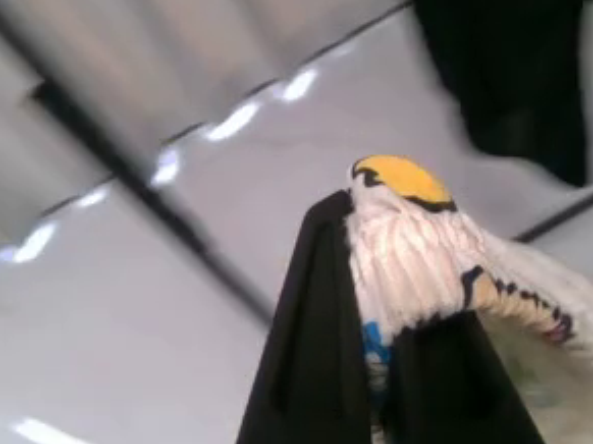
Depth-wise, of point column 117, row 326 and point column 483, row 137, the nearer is point column 483, row 137.
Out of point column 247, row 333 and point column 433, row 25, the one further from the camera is point column 247, row 333.
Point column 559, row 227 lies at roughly 114.2 centimetres from the camera.
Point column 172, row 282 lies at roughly 137.2 centimetres from the camera.
